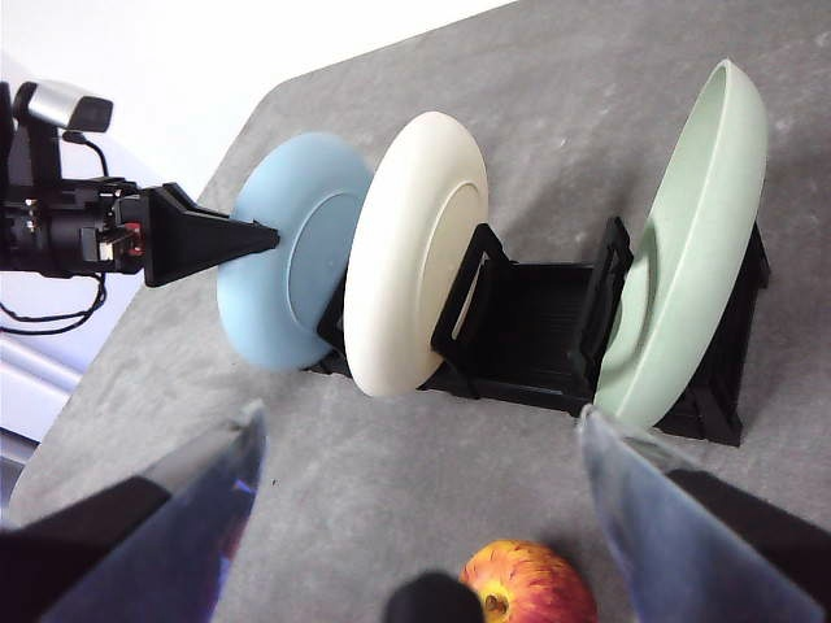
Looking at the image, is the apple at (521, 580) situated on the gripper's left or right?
Right
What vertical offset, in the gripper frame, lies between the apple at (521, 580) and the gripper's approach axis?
Down: 15.8 cm
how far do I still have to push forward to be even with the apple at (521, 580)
10.7 cm
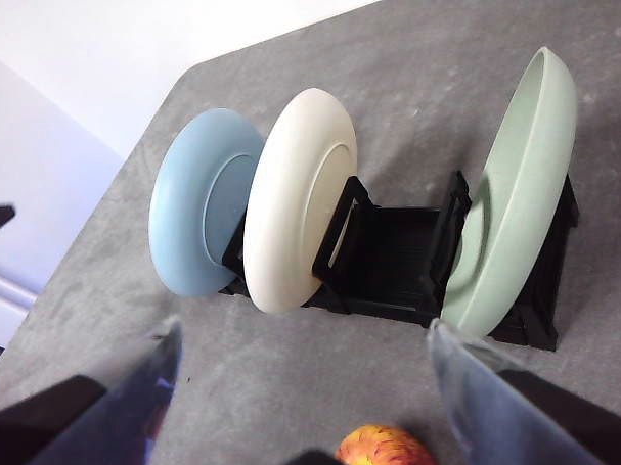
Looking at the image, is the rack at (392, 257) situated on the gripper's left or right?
Right
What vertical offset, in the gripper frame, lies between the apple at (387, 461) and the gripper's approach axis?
Down: 15.8 cm
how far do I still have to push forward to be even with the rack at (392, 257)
29.3 cm
